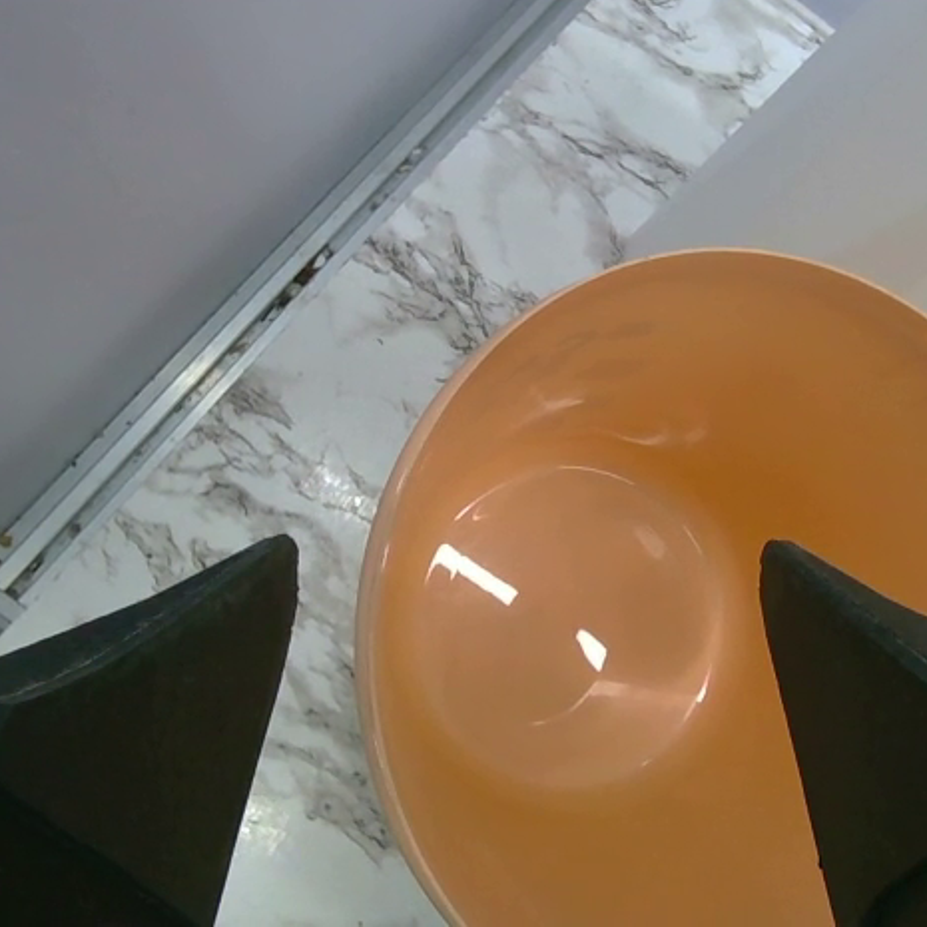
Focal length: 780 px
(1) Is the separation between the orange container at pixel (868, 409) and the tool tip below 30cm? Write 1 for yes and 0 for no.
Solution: 1
